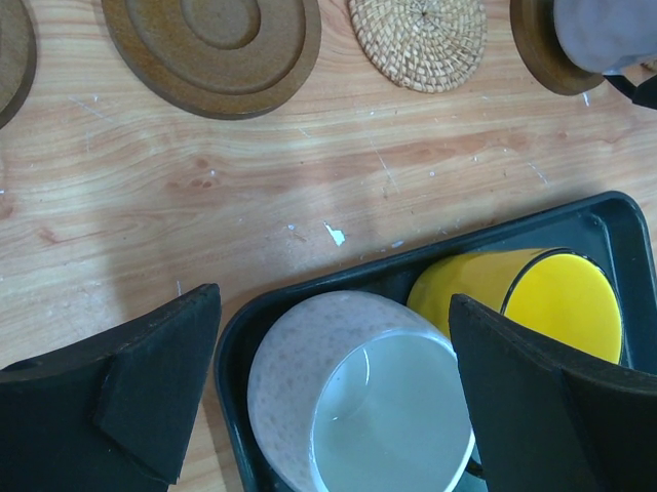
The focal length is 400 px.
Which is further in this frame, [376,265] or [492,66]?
[492,66]

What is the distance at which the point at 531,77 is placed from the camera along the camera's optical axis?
0.303 metres

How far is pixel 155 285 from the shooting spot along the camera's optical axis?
0.200 m

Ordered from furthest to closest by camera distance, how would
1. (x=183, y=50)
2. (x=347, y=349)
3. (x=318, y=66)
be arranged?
(x=318, y=66), (x=183, y=50), (x=347, y=349)

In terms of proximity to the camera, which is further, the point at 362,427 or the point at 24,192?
the point at 362,427

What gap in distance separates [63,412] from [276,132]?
18.5 cm

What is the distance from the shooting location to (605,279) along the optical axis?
20.3 cm

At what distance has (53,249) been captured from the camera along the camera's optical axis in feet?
0.599

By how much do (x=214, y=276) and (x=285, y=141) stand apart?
0.085m

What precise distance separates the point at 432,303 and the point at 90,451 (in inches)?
7.27

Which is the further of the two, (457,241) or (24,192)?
(457,241)

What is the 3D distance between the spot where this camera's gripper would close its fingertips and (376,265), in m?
0.077

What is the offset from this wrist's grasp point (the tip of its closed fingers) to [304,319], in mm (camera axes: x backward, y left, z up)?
(-23, 12, -11)

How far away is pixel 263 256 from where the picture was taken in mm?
221

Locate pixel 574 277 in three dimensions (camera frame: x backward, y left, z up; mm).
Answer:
(-213, -128, -15)

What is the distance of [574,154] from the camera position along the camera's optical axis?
32.0 cm

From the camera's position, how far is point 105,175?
191 millimetres

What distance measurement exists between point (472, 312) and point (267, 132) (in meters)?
0.153

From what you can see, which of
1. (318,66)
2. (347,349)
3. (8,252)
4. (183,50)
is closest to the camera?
(347,349)

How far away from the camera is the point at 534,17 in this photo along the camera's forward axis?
292 mm

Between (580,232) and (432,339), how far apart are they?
0.754 feet

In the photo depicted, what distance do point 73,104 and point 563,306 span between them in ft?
0.912

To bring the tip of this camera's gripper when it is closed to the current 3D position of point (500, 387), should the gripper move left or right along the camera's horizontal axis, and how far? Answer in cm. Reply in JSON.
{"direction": "right", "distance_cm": 4.3}

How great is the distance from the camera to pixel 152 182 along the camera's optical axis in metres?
0.200

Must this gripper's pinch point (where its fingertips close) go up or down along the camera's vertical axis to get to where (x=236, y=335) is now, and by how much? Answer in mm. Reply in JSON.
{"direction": "down", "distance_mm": 23}

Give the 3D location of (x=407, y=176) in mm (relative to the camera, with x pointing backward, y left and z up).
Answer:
(-258, -46, 47)

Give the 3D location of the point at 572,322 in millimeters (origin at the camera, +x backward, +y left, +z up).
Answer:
(-226, -135, -41)
